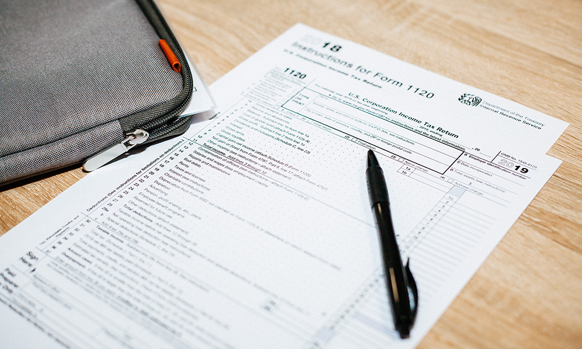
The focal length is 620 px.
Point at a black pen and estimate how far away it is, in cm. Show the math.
Pixel: (391, 253)
Edges: (369, 150), (409, 335)
Span in the image = √((409 - 369)² + (335 - 150)²) = 189 px
True span ≈ 10.6 cm
Depth = focal length × true span / span in the image = 620 × 10.6 / 189 = 34.8 cm
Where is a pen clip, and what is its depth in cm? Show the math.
Pixel: (412, 290)
Edges: (408, 259), (414, 322)
Span in the image = √((414 - 408)² + (322 - 259)²) = 63 px
True span ≈ 3.5 cm
Depth = focal length × true span / span in the image = 620 × 3.5 / 63 = 34.4 cm
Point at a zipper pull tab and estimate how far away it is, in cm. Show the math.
Pixel: (115, 150)
Edges: (82, 168), (146, 132)
Span in the image = √((146 - 82)² + (168 - 132)²) = 73 px
True span ≈ 4.9 cm
Depth = focal length × true span / span in the image = 620 × 4.9 / 73 = 41.6 cm
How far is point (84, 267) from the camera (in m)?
0.36
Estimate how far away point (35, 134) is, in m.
0.39
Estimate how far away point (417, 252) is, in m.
0.36
